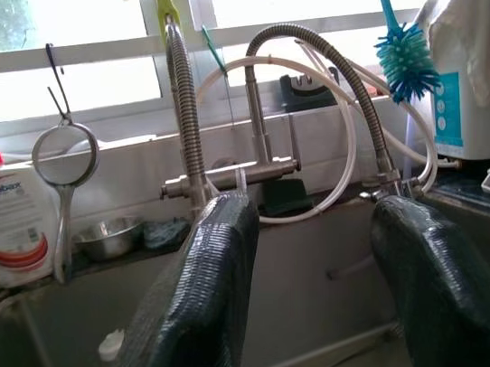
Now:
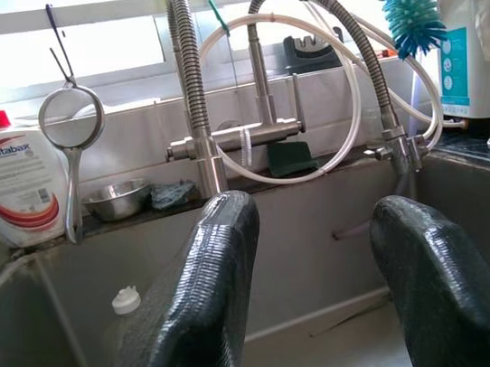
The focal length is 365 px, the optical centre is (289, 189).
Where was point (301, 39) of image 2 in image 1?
[297, 78]
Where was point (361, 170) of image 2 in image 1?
[356, 209]
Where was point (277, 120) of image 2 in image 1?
[273, 159]
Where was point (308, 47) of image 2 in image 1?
[304, 86]
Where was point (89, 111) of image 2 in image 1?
[83, 147]
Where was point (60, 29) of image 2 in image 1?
[59, 67]
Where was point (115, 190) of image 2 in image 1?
[106, 226]
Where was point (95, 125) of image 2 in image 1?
[89, 161]
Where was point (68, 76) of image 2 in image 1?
[64, 113]
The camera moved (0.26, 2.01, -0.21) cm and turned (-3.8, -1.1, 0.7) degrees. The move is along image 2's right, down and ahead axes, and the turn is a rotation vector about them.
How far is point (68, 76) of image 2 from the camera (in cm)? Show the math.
Same point in image 1: (64, 113)
Lens distortion: small
Without the rotation = (64, 113) rotated by (3.8, 1.1, -0.7) degrees = (69, 91)
Disparity in y = 91 − 76 = 15 px
Pixels from centre = 91 − 189 = -98 px
Depth = (focal length × move down − pixels from centre × move ahead) / disparity = (365 × 2.01 − (-98) × (-0.21)) / 15 = (733.65 − 20.58) / 15 = 713.07 / 15 = 47.5 cm
